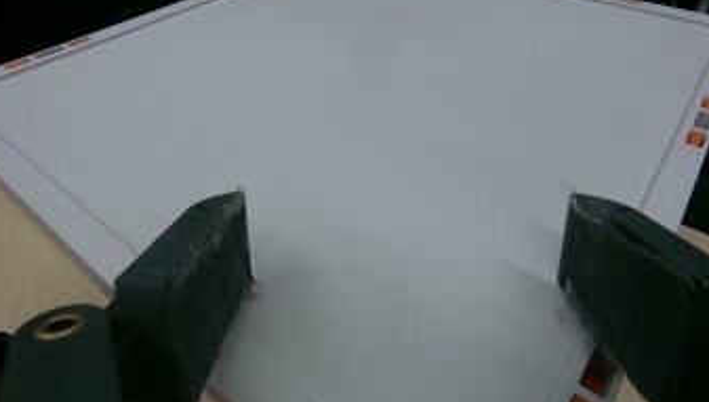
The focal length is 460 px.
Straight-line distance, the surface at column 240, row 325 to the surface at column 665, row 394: 7 centimetres.
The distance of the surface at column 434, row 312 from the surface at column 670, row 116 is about 13 centimetres.
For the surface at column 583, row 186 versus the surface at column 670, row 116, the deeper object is the surface at column 670, row 116.
